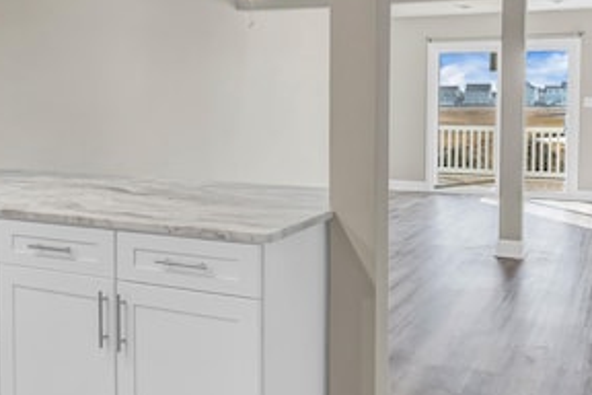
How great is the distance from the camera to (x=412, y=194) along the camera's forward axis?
9.17m

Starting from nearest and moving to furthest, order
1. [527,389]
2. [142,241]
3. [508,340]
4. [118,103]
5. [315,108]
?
[142,241] → [527,389] → [508,340] → [118,103] → [315,108]

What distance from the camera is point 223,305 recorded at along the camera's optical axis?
2165 millimetres

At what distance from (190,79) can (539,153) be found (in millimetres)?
5530

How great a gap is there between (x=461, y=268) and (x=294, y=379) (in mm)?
3291

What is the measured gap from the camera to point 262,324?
212 cm

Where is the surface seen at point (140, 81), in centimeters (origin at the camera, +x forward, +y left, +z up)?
(522, 122, 92)

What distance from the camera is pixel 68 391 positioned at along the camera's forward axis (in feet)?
8.14

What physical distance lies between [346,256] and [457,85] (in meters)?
7.39

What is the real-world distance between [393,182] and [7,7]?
6494 mm

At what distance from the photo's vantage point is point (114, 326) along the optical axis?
2.35 meters

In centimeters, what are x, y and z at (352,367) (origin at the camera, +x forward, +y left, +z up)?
(252, -21, -61)

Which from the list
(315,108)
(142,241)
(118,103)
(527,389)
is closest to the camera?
(142,241)

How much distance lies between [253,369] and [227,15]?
4.91 m

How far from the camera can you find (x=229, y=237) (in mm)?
2091

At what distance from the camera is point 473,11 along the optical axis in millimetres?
8543

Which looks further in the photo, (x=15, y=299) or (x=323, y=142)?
(x=323, y=142)

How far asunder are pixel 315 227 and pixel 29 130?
2529 millimetres

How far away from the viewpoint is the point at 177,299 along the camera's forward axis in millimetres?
2239

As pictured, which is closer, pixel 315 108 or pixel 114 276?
pixel 114 276

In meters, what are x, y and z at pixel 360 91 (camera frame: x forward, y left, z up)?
(2.38, -0.23, 0.38)

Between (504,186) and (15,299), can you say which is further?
(504,186)

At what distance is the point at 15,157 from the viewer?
4.12 meters
